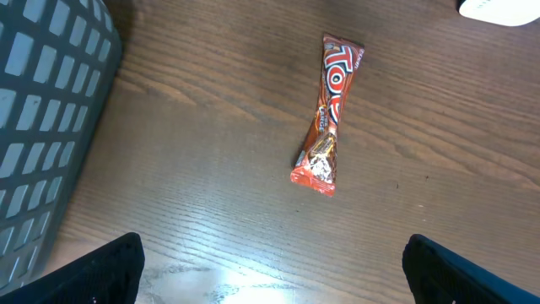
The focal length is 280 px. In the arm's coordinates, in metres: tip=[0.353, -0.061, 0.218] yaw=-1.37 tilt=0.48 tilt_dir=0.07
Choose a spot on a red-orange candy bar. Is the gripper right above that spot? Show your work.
Red-orange candy bar: at (314, 171)
Spot straight below the gripper: (257, 184)
Error right in the image ≈ 0.062 m
Error up in the image ≈ 0.016 m
Image right, in the arm's axes = (cos(yaw), sin(yaw)) = (cos(-1.37), sin(-1.37)) = (0.199, -0.980)
Image up, in the arm's axes = (-sin(yaw), cos(yaw)) = (0.980, 0.199)
Move = error right × image right + error up × image up = 0.062 × (0.199, -0.980) + 0.016 × (0.980, 0.199) = (0.028, -0.058) m
New position = tip + move = (0.353, -0.061) + (0.028, -0.058) = (0.381, -0.119) m
Length of the move = √(0.028² + (-0.058)²) = 0.064 m
Lined up (within 0.02 m)? 0.064 ≥ 0.02, so no
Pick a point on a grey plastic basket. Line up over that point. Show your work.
Grey plastic basket: at (59, 34)
Spot straight below the gripper: (257, 184)
Error right in the image ≈ -0.148 m
Error up in the image ≈ 0.120 m
Image right, in the arm's axes = (cos(yaw), sin(yaw)) = (cos(-1.37), sin(-1.37)) = (0.199, -0.980)
Image up, in the arm's axes = (-sin(yaw), cos(yaw)) = (0.980, 0.199)
Move = error right × image right + error up × image up = -0.148 × (0.199, -0.980) + 0.120 × (0.980, 0.199) = (0.088, 0.169) m
New position = tip + move = (0.353, -0.061) + (0.088, 0.169) = (0.441, 0.108) m
Length of the move = √(0.088² + 0.169²) = 0.191 m
Already lined up (within 0.02 m)? 0.191 ≥ 0.02, so no
